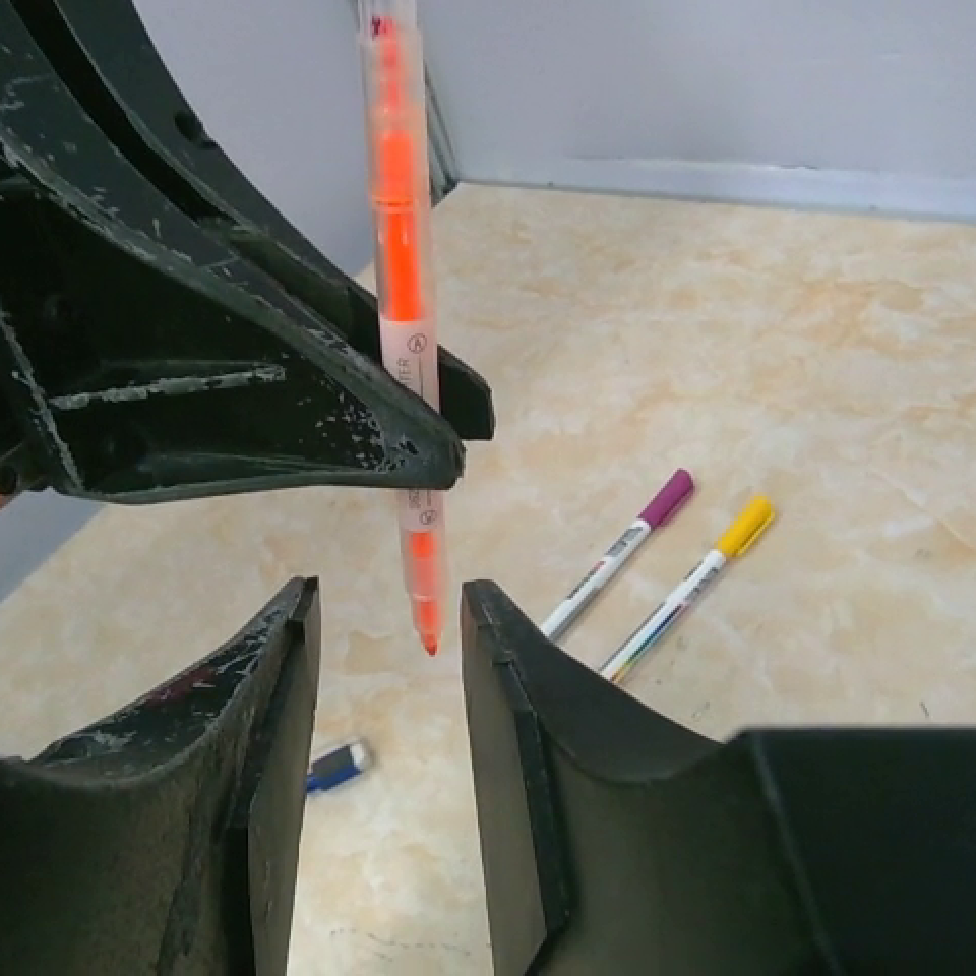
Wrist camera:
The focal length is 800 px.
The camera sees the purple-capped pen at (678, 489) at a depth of 452 mm.
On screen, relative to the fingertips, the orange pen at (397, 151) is higher.
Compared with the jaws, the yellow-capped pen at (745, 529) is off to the right.
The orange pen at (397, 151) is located 78 mm from the end effector's fingertips.
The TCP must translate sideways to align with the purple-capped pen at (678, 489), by 155 mm to the right.
